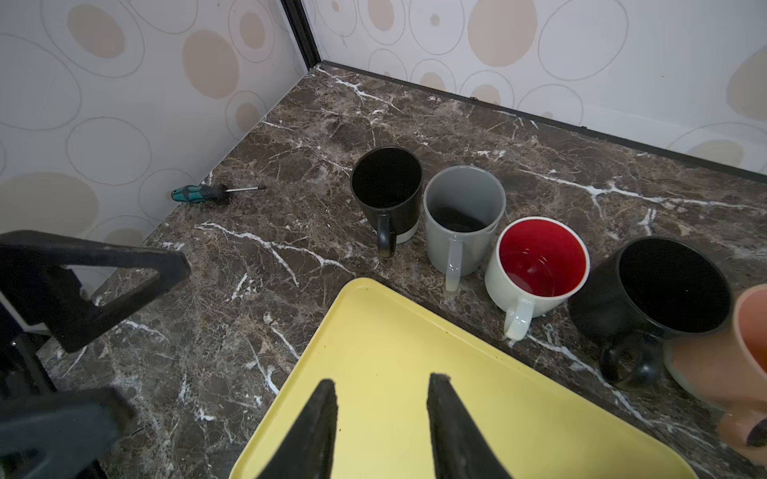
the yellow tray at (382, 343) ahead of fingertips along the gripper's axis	17.6 cm.
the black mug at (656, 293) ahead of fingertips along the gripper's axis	15.6 cm.
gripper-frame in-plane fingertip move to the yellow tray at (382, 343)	0.2 cm to the right, 16.9 cm down.
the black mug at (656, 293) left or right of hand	Right.
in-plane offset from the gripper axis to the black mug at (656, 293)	28.3 cm to the right, 8.4 cm down.
